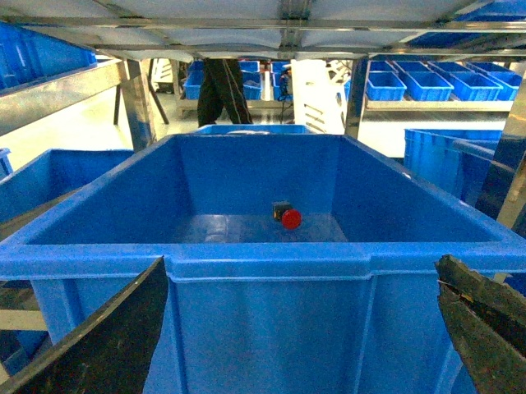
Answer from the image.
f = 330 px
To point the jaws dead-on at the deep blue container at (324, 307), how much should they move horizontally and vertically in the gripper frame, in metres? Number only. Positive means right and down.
[0.028, 0.102]
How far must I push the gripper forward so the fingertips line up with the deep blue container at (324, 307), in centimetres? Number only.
8.1
